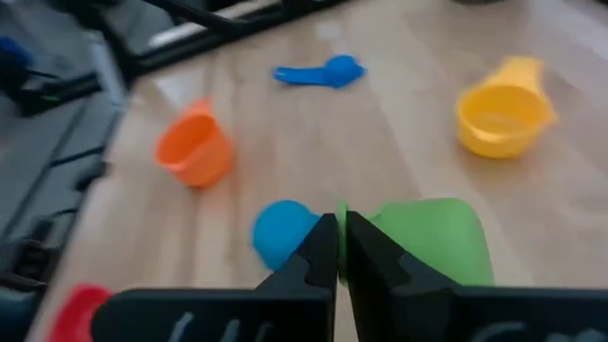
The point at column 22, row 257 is four centimetres above the work surface.
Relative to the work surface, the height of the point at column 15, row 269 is four centimetres.
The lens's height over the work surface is twenty-five centimetres.
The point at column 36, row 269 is two centimetres above the work surface.
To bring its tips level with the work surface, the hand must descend sixteen centimetres.
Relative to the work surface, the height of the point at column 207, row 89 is zero centimetres.
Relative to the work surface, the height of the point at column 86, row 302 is two centimetres.
